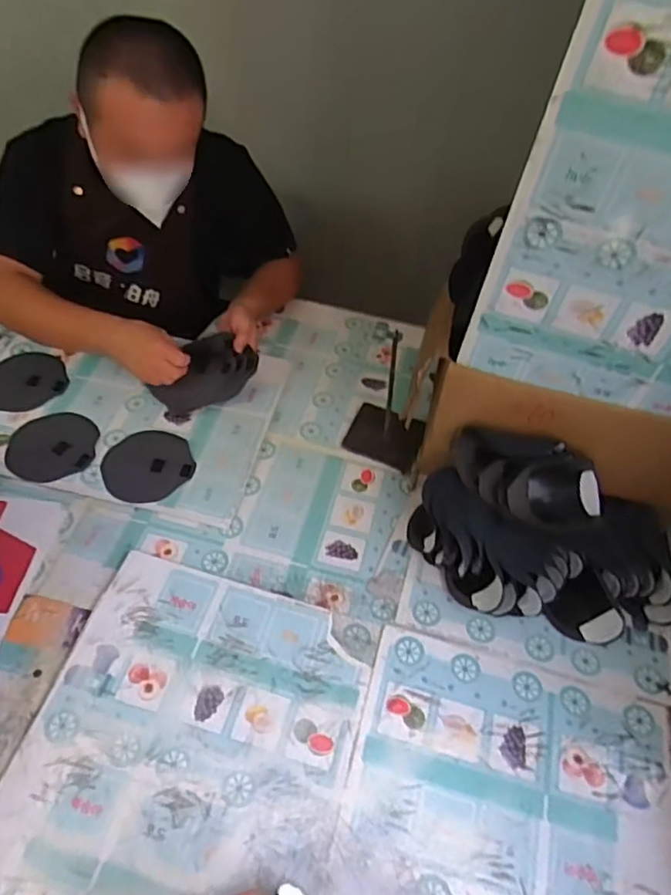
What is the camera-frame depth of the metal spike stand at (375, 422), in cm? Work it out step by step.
Opposite edges: (400, 333), (344, 449)
True size across the view ≈ 21.4 cm
Apparent size = √((400 − 344)² + (449 − 333)²) = 129 px
Focal length ≈ 600 px
Depth = focal length × true size ÷ apparent size = 600 × 21.4 ÷ 129 = 99.5 cm
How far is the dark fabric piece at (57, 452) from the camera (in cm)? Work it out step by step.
Opposite edges: (4, 462), (99, 432)
True size across the view ≈ 16.6 cm
Apparent size = √((99 − 4)² + (462 − 432)²) = 100 px
Depth = focal length × true size ÷ apparent size = 600 × 16.6 ÷ 100 = 99.6 cm
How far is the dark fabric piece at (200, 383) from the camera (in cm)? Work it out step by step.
Opposite edges: (166, 415), (255, 351)
True size across the view ≈ 19.6 cm
Apparent size = √((255 − 166)² + (415 − 351)²) = 110 px
Depth = focal length × true size ÷ apparent size = 600 × 19.6 ÷ 110 = 106.9 cm
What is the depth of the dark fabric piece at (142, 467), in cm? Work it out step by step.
Opposite edges: (100, 467), (196, 467)
True size across the view ≈ 15.9 cm
Apparent size = 196 − 100 = 96 px
Depth = focal length × true size ÷ apparent size = 600 × 15.9 ÷ 96 = 99.4 cm
